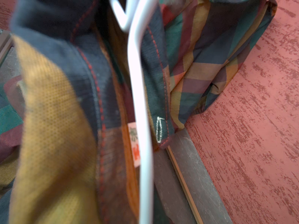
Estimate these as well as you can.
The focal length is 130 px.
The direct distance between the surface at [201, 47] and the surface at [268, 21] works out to 8 in.
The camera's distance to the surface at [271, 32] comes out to 15 in.
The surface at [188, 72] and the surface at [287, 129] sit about 12 in from each other.
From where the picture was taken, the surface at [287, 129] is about 14 in away.
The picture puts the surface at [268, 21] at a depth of 15 in.
